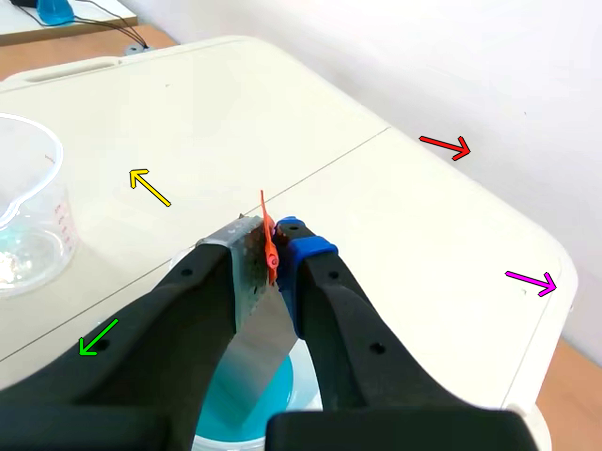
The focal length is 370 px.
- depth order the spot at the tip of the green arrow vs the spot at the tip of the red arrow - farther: spot at the tip of the red arrow
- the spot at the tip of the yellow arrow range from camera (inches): 13
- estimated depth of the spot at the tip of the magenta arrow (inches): 15
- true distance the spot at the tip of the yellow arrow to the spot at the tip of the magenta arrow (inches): 17
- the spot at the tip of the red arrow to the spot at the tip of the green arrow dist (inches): 25
